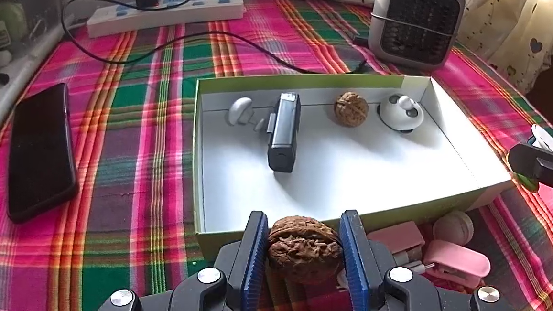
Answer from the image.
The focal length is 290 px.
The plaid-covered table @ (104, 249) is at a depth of 6 inches.
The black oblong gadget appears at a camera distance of 8 inches.
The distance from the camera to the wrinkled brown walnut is 4 inches.
